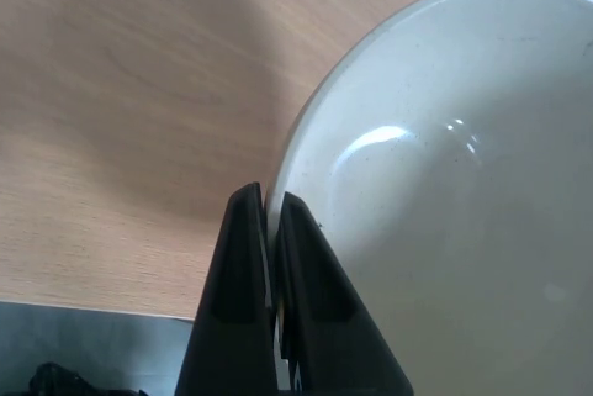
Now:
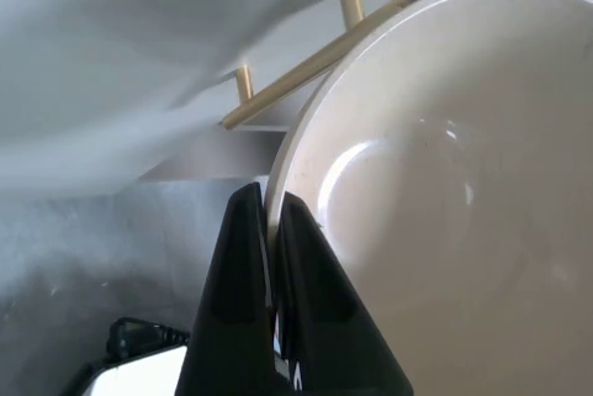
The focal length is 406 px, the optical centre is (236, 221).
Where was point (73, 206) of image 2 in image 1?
hidden
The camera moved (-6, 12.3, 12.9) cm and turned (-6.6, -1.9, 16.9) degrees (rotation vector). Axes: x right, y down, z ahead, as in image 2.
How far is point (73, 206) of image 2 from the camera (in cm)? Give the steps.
Same point in image 1: hidden, so can't triangulate
Depth by eye ≈ 72.0 cm
